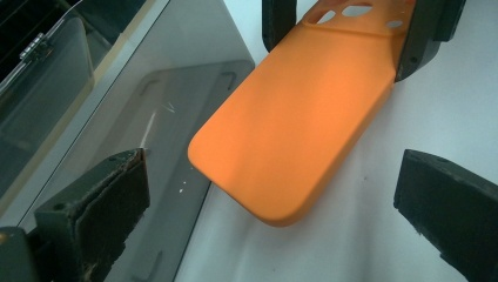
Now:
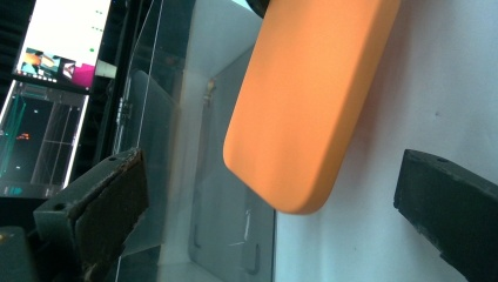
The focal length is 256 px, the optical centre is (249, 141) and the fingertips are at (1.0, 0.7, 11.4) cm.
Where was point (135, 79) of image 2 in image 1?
[68, 22]
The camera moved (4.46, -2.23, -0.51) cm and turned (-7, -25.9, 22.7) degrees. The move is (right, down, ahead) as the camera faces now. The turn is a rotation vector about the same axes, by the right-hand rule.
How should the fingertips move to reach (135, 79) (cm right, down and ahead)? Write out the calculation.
Match in image 1: (68, 22)
Lens distortion: small
Corrected for the turn = (68, 22) rotated by (7, 25.9, -22.7) degrees = (170, 59)
Shift in x = 170 − 135 = 35 px
Pixels from centre = 170 − 249 = -79 px
Depth = (focal length × move right − pixels from centre × move ahead) / shift = (256 × 4.46 − (-79) × (-0.51)) / 35 = (1141.76 − 40.29) / 35 = 1101.47 / 35 = 31.5 cm
Right of the camera = (x − centre x) × depth / focal length = (135 − 249) × 31.5 / 256 = -14.0 cm
Down from the camera = (y − centre y) × depth / focal length = (79 − 141) × 31.5 / 256 = -7.6 cm
From the fingertips = (right, down, depth) − fingertips = (-14.0, -7.6, 31.5) − (1.0, 0.7, 11.4) = (-15.0, -8.3, 20.1) cm
Between the fingers? no
